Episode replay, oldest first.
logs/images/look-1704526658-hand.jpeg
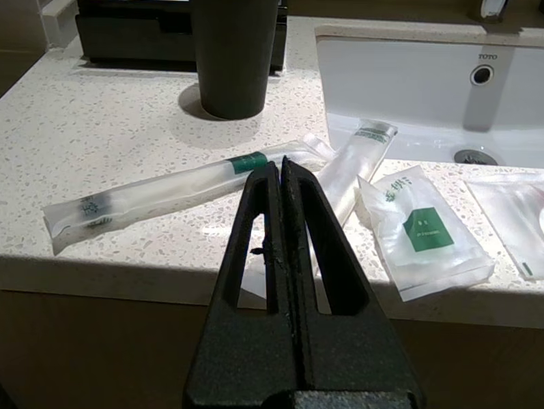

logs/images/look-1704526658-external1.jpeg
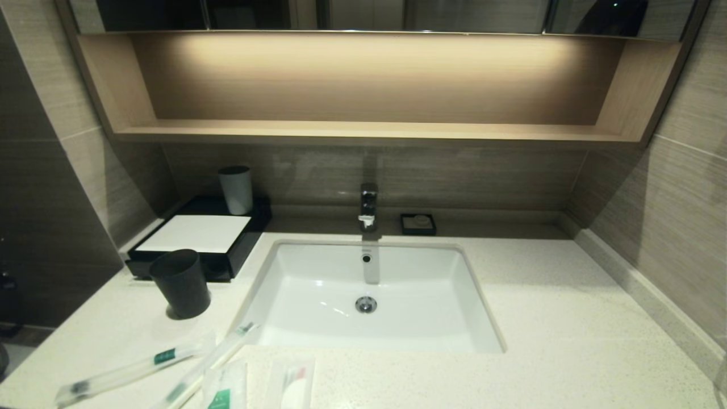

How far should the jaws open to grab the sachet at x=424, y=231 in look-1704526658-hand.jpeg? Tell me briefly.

Close to 60 mm.

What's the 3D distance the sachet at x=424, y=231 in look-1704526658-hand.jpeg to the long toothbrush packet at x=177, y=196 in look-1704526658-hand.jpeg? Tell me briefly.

Approximately 169 mm.

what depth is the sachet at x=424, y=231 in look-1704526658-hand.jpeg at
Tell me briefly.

That's 286 mm.

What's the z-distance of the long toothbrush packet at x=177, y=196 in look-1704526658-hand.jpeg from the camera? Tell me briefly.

Close to 322 mm.

